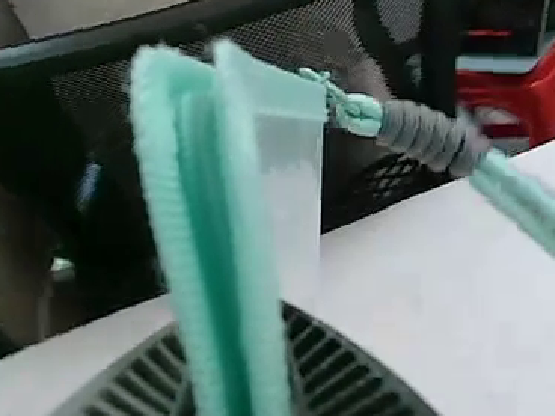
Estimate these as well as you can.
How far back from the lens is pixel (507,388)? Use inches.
14.3 inches
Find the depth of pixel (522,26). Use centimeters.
127.5 centimeters
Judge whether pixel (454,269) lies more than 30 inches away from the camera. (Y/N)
N
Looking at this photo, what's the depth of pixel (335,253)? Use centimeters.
49.7 centimeters
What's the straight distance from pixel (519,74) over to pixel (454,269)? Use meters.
0.959 meters
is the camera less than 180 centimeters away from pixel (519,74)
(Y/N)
Y
